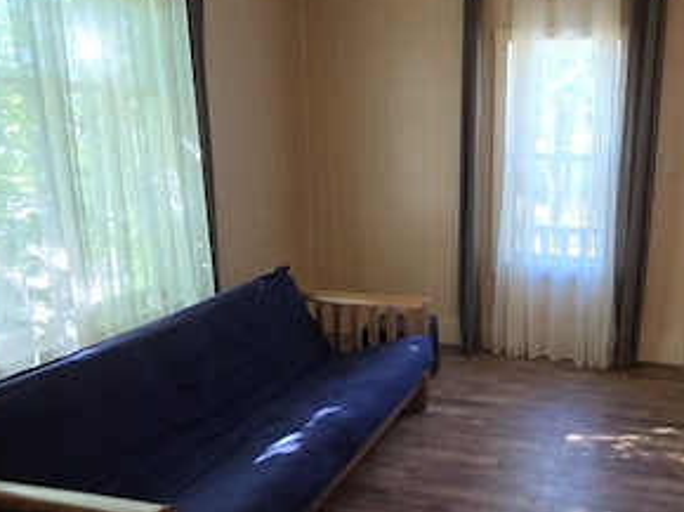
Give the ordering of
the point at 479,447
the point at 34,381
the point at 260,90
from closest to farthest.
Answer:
the point at 34,381
the point at 479,447
the point at 260,90

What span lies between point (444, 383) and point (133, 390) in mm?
1861

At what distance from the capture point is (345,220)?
4567 millimetres

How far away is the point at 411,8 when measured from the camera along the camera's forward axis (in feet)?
13.3

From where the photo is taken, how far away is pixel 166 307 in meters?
3.27

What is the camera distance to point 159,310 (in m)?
3.23

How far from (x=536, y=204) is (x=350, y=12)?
6.00ft

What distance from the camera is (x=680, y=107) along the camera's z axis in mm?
3362

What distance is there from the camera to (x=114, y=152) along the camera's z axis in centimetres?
292

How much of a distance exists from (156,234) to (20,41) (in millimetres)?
959

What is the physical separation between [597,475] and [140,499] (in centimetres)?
183

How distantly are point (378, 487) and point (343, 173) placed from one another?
2.43 m

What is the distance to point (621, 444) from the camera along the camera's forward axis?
2748mm

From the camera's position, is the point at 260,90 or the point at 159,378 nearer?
the point at 159,378

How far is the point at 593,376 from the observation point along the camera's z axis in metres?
3.59

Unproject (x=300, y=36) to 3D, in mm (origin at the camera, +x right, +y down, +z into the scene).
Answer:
(-214, -1523, 4414)

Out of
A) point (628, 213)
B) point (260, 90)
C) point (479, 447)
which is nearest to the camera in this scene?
point (479, 447)

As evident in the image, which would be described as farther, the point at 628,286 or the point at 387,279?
the point at 387,279

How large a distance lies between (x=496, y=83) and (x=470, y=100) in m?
0.22

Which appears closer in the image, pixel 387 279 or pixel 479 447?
pixel 479 447

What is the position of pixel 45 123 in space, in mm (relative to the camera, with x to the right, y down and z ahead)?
(-1029, -487, 2603)

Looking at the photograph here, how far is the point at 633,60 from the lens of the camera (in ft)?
10.9

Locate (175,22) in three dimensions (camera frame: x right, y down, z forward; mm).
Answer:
(-741, -1139, 3269)
